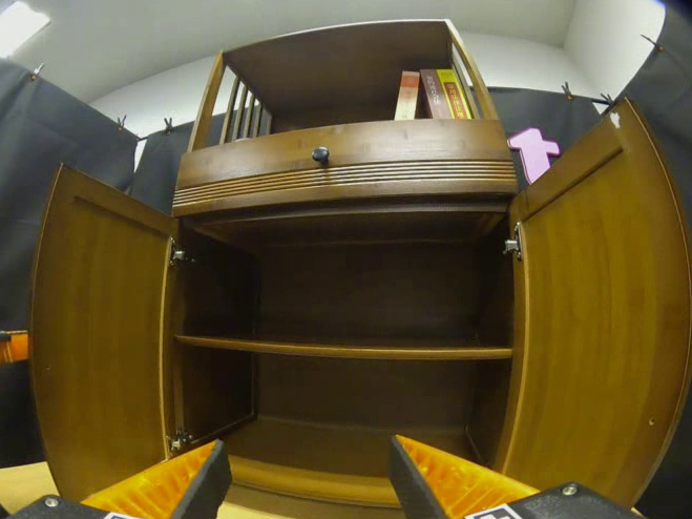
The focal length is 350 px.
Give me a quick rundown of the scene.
A dark brown wooden cabinet stands with both doors wide open and nothing visible inside. Above the doors there's a panel with a round knob, and a few books stand in the open top section. Dark cloth hangs around it, and orange gripper fingers show at the bottom of the frame.

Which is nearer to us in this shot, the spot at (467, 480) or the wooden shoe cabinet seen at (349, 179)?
spot at (467, 480)

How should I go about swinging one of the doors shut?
Push the door gently near its free edge and let it turn on its hinges, keeping the gripper clear of the gap.

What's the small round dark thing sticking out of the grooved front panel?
A knob

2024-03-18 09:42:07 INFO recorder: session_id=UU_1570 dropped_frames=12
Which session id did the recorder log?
The recorder logged session id UU_1570.

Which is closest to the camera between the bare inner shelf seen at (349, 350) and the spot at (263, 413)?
bare inner shelf seen at (349, 350)

